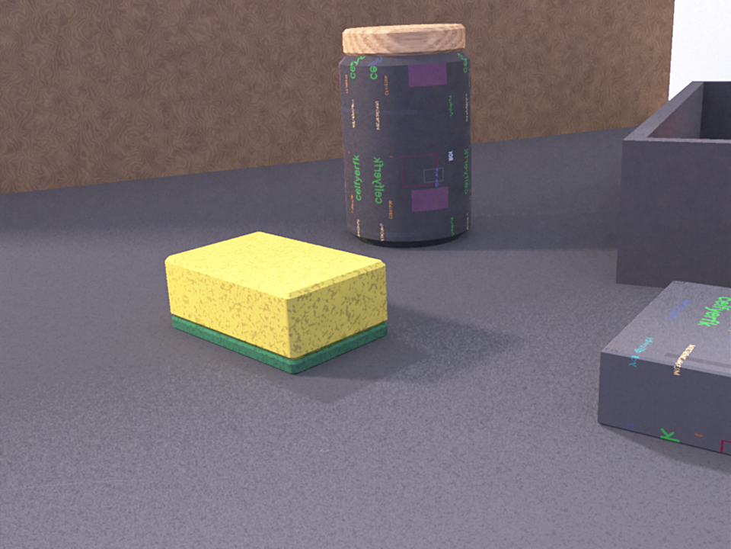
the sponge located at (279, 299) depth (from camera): 346mm
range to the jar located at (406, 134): 500mm
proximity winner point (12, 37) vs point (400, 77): point (400, 77)
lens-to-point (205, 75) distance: 778mm
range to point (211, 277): 377mm
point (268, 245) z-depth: 412mm
